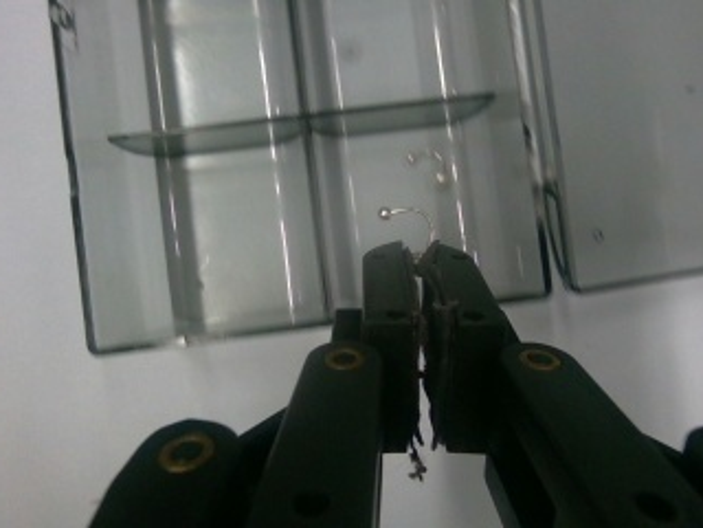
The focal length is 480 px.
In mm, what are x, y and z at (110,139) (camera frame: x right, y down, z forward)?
(-75, -39, 150)

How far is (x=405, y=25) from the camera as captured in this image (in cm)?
16.7

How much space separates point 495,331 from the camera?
0.247 ft

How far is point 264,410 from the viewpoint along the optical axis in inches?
6.65

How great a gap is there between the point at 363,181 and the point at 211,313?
0.231ft

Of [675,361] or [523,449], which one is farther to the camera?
[675,361]

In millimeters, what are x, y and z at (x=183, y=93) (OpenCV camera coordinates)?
(-59, -59, 168)

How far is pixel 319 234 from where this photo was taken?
0.551ft

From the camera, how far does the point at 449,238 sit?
0.168 meters

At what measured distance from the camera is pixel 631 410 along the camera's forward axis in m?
0.169

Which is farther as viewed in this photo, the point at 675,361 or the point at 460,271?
the point at 675,361

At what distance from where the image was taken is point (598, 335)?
168mm

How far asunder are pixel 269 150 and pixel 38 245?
88 mm

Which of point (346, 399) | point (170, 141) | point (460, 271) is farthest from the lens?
point (170, 141)

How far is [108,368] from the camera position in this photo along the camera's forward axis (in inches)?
6.67

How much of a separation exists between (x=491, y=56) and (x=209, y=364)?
0.147 metres

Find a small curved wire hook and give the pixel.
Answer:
[407,216]

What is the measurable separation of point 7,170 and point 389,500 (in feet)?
0.584
